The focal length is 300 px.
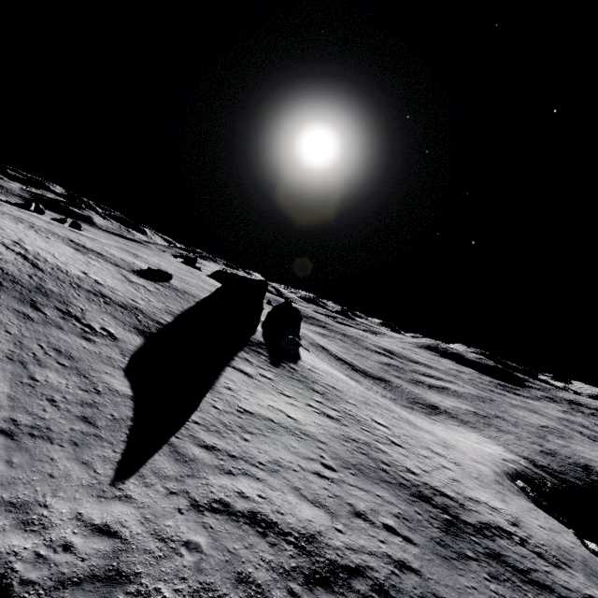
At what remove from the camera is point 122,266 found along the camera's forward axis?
35438 mm

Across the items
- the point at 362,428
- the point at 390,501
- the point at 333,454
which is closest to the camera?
the point at 390,501

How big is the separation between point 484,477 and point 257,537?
71.2ft

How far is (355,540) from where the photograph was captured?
1002cm

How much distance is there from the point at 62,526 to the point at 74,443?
2725mm

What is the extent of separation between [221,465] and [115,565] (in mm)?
4665

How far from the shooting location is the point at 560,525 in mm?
20672

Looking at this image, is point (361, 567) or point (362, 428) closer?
point (361, 567)

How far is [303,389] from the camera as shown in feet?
76.8

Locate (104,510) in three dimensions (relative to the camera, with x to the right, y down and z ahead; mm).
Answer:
(-4854, 5273, 7449)

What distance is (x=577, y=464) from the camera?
66688 millimetres

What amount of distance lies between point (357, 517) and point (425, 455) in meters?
12.1

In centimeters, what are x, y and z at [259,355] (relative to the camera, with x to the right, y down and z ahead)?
(-364, 518, 2739)

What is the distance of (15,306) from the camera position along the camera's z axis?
46.7 feet

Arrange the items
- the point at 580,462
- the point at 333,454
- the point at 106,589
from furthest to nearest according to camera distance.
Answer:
the point at 580,462, the point at 333,454, the point at 106,589

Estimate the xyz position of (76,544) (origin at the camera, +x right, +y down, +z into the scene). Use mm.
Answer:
(-4815, 5300, 6461)

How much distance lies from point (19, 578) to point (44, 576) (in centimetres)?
38

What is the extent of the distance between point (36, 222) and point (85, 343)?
116ft

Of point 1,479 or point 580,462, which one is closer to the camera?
point 1,479

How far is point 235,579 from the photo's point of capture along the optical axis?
711cm

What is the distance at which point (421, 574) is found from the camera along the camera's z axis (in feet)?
32.4

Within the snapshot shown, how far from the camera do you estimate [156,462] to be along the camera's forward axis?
9.63 m

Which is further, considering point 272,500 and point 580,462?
point 580,462
